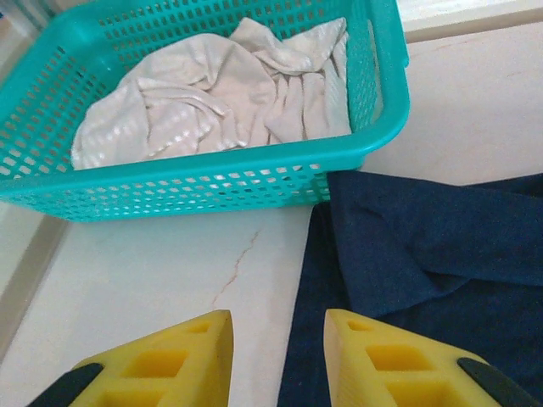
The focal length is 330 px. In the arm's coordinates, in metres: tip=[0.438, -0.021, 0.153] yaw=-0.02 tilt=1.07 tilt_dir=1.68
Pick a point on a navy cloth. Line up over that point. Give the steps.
Navy cloth: at (436, 260)
Going straight down, the gripper lands at: (331, 382)
Gap right in the picture ≈ 0.076 m
Gap up in the picture ≈ 0.065 m
Picture right, in the arm's axes = (cos(yaw), sin(yaw)) = (cos(-0.02), sin(-0.02)) = (1.000, -0.020)
Picture up, in the arm's axes = (-sin(yaw), cos(yaw)) = (0.020, 1.000)
Move = gap right * picture right + gap up * picture up = 0.076 * (1.000, -0.020) + 0.065 * (0.020, 1.000) = (0.077, 0.063) m
New position = tip + move = (0.438, -0.021) + (0.077, 0.063) = (0.515, 0.042) m
Length of the move = sqrt(0.077^2 + 0.063^2) = 0.099 m
Lined up before moving (within 0.02 m)? 0.099 >= 0.02, so no
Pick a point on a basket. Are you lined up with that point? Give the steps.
Basket: at (81, 55)
Going straight down, the gripper lands at: (331, 382)
Gap right in the picture ≈ -0.241 m
Gap up in the picture ≈ 0.331 m
Picture right, in the arm's axes = (cos(yaw), sin(yaw)) = (cos(-0.02), sin(-0.02)) = (1.000, -0.020)
Picture up, in the arm's axes = (-sin(yaw), cos(yaw)) = (0.020, 1.000)
Move = gap right * picture right + gap up * picture up = -0.241 * (1.000, -0.020) + 0.331 * (0.020, 1.000) = (-0.234, 0.336) m
New position = tip + move = (0.438, -0.021) + (-0.234, 0.336) = (0.204, 0.315) m
Length of the move = sqrt((-0.234)^2 + 0.336^2) = 0.409 m
Lined up (within 0.02 m)? 0.409 >= 0.02, so no
